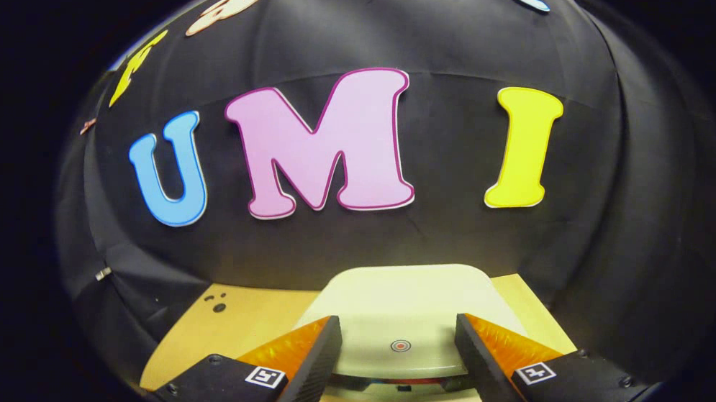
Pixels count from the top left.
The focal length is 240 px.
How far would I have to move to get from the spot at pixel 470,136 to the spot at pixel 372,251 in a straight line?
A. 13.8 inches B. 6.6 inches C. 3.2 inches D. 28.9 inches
A
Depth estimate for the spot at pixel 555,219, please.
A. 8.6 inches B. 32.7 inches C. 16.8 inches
C
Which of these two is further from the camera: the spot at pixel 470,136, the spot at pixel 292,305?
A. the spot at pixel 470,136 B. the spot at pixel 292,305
B
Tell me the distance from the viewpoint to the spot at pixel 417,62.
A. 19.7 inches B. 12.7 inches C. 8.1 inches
B
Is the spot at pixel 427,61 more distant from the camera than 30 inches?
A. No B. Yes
A
